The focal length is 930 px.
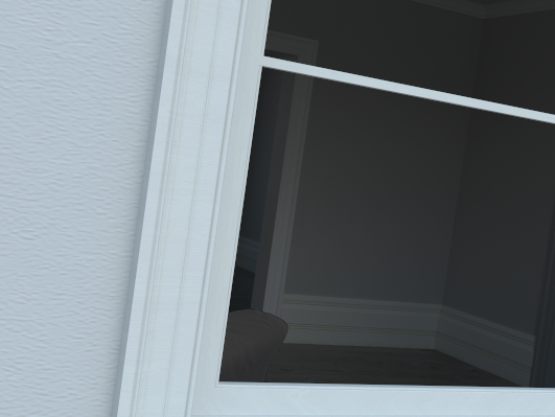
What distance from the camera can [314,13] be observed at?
6.65 m

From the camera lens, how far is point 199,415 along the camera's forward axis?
1.70 metres

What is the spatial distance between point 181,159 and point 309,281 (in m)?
5.42

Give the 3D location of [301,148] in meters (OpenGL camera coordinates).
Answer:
(0.17, 0.43, -6.67)

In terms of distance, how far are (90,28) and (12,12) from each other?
0.11 metres

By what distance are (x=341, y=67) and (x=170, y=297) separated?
5.45 metres

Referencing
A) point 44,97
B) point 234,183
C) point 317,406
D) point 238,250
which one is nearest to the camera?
point 44,97

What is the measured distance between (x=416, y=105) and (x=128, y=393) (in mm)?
5854

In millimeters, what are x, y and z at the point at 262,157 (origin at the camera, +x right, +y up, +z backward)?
(-168, 606, -11013)

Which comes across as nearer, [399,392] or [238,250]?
[399,392]

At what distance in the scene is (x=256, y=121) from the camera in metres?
11.3

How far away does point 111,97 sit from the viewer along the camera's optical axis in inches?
56.8

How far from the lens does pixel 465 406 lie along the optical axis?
1.94 m

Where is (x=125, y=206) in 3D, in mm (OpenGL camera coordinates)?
(-235, 3, -1467)

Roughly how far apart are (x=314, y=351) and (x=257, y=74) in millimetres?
5066

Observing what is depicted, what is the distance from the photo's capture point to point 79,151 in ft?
4.70

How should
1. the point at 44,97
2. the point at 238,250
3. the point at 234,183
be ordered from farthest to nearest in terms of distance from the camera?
1. the point at 238,250
2. the point at 234,183
3. the point at 44,97

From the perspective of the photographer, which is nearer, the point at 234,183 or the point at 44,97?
the point at 44,97

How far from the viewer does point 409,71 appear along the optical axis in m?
7.01

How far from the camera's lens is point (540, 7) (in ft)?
21.6

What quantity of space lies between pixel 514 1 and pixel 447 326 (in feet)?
8.30

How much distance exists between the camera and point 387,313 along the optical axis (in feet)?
23.3
